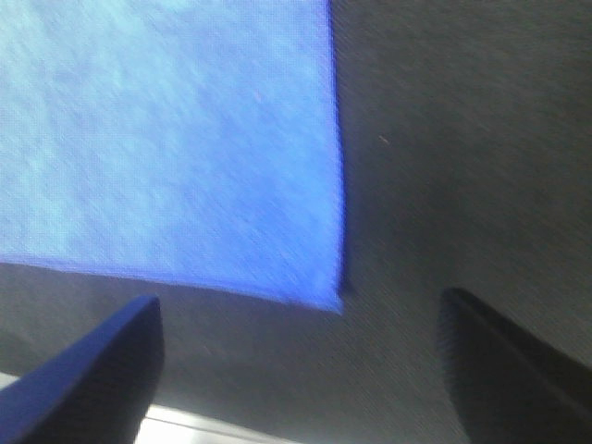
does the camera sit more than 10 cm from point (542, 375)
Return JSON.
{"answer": false}

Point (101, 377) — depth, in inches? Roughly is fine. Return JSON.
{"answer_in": 3}

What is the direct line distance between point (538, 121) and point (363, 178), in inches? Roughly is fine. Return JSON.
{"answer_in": 3}

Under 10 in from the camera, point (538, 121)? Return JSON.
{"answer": true}

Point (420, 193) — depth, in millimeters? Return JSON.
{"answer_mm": 186}

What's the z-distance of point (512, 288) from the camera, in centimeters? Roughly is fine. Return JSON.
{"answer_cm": 18}

